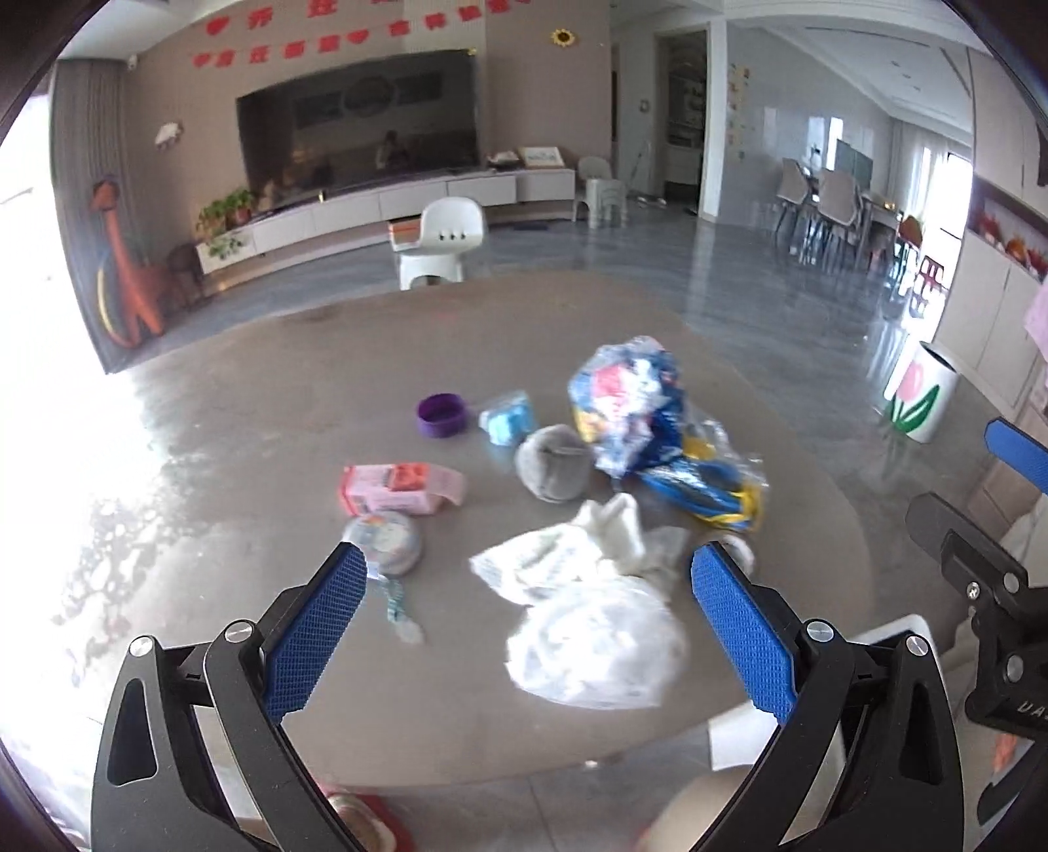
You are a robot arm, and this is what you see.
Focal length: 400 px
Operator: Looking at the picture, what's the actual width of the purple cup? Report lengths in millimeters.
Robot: 49
